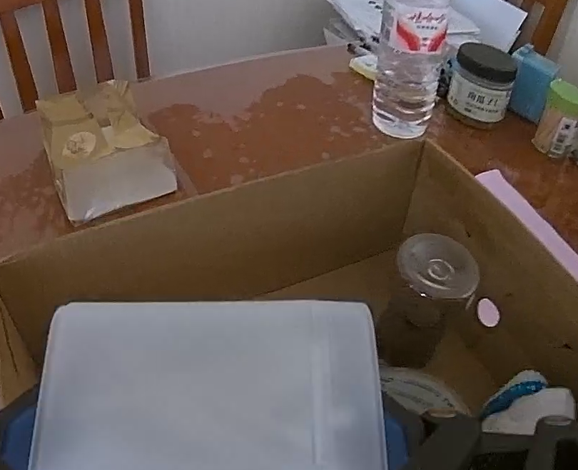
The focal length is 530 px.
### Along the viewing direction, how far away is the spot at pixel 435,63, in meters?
0.473 meters

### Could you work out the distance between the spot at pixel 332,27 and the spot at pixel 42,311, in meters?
1.059 meters

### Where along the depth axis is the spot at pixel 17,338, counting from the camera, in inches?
10.3 inches

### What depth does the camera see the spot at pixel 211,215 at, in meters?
0.292 meters

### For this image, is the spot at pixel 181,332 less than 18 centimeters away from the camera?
yes

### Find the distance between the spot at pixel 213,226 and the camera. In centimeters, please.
29.8 centimeters

